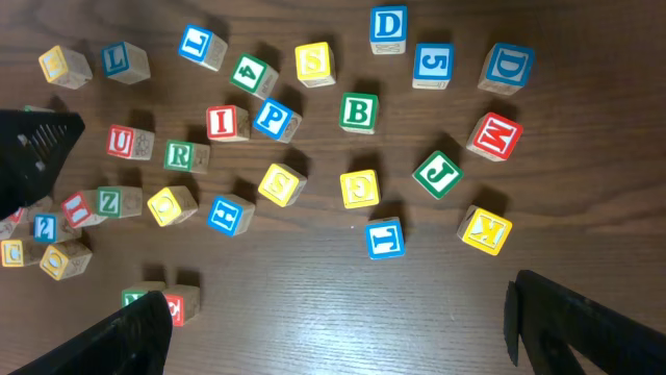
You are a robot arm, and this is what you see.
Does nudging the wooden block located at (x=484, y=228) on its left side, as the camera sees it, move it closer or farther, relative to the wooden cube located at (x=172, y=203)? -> farther
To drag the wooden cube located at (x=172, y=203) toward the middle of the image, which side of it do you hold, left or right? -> right
